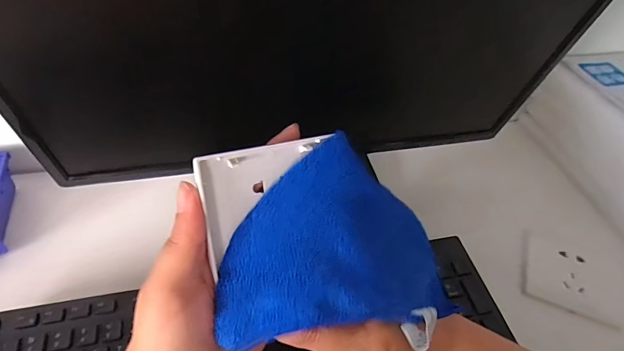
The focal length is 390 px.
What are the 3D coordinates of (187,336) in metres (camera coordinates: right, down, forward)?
(-0.061, 0.079, 0.185)

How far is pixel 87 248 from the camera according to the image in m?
0.376

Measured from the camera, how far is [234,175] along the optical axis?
0.689ft

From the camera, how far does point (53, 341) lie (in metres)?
0.295

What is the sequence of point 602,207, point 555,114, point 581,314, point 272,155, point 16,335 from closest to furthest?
point 272,155
point 16,335
point 581,314
point 602,207
point 555,114

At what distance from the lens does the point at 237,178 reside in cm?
21.1

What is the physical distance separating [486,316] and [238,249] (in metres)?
0.256

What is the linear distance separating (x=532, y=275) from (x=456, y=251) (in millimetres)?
82

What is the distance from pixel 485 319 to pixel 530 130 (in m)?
0.301

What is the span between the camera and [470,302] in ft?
1.171

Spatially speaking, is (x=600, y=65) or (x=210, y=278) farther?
(x=600, y=65)

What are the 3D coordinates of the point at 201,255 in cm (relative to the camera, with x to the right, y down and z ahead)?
(-5.8, 4.2, 20.0)

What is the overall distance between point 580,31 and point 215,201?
0.305 metres

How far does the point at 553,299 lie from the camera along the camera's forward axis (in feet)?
1.262

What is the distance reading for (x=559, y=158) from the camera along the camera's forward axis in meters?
0.501

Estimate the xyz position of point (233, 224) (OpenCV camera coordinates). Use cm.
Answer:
(-4.4, 2.7, 21.3)

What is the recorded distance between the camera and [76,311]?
311 mm

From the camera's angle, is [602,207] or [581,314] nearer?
[581,314]

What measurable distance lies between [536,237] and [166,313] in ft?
1.293

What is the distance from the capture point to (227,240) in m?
0.212

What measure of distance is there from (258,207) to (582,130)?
43.9 cm

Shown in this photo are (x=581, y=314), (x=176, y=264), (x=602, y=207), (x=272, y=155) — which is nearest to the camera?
(x=176, y=264)

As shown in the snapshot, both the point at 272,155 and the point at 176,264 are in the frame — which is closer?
the point at 176,264
